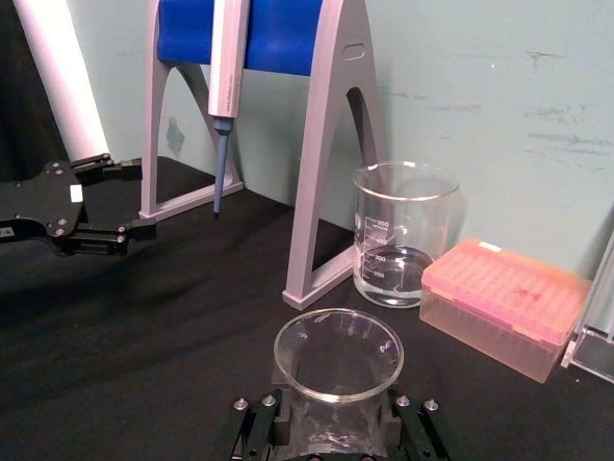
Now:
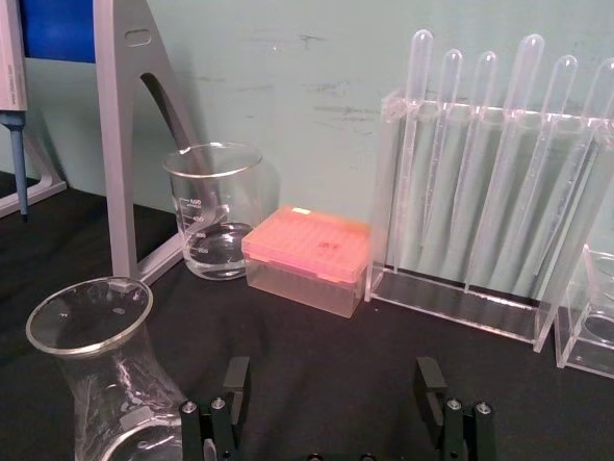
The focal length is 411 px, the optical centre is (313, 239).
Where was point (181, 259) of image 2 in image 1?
[349, 277]
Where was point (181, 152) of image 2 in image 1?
[369, 168]
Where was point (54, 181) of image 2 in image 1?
[234, 181]
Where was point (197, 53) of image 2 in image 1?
[399, 68]
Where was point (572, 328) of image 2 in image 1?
out of view
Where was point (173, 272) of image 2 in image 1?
[341, 288]
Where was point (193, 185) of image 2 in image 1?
[383, 206]
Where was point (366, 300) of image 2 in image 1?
[563, 365]
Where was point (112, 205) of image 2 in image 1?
[300, 215]
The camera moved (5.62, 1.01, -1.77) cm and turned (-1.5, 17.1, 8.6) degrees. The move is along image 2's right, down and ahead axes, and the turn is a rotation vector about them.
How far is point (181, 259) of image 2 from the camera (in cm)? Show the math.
Same point in image 1: (349, 277)
Lens distortion: small
With the camera's turn undone = (349, 277) rotated by (1.5, -17.1, -8.6) degrees = (230, 270)
Shift in x = 230 - 181 = 49 px
Pixels from centre = 230 - 313 = -83 px
Depth = (focal length * move right - pixels from centre * move ahead) / shift = (411 * 5.62 - (-83) * (-1.77)) / 49 = (2309.82 - 146.91) / 49 = 2162.91 / 49 = 44.1 cm
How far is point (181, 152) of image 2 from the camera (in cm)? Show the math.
Same point in image 1: (369, 168)
Lens distortion: small
With the camera's turn undone = (369, 168) rotated by (1.5, -17.1, -8.6) degrees = (233, 158)
Shift in x = 233 - 181 = 52 px
Pixels from centre = 233 - 313 = -80 px
Depth = (focal length * move right - pixels from centre * move ahead) / shift = (411 * 5.62 - (-80) * (-1.77)) / 52 = (2309.82 - 141.6) / 52 = 2168.22 / 52 = 41.7 cm
